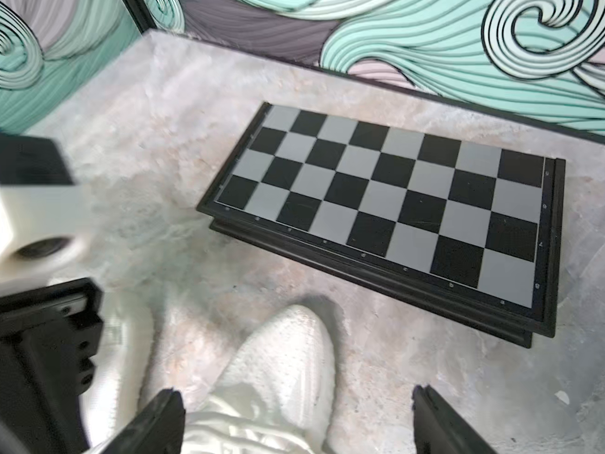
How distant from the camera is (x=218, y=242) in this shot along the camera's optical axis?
35.9 centimetres

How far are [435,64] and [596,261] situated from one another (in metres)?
0.279

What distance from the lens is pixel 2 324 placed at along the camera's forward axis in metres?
0.138

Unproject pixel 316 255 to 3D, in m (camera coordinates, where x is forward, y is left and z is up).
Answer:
(0.307, -0.013, -0.026)

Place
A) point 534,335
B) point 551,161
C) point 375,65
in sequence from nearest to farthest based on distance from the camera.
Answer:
point 534,335, point 551,161, point 375,65

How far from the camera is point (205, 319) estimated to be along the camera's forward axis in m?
0.312

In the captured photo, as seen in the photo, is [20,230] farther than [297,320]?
No

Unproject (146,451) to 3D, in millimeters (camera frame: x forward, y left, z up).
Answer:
(73, 37, -50)

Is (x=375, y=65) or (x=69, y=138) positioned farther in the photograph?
(x=69, y=138)

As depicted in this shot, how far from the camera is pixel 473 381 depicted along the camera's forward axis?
248mm

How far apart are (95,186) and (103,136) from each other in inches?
4.21

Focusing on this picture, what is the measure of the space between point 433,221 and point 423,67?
251 mm

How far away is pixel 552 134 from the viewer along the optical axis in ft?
1.175

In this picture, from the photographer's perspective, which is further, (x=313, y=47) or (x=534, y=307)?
(x=313, y=47)

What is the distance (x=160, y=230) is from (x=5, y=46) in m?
0.473

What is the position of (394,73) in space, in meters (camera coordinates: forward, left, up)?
(0.457, -0.132, 0.208)

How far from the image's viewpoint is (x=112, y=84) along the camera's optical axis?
0.587 meters

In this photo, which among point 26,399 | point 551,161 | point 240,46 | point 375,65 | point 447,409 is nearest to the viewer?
point 447,409

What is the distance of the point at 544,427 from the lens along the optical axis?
229 mm

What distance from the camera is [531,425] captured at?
0.756 ft

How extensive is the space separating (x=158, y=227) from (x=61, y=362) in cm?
25.9

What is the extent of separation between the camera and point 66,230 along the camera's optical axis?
0.376ft

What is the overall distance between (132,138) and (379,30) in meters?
0.399
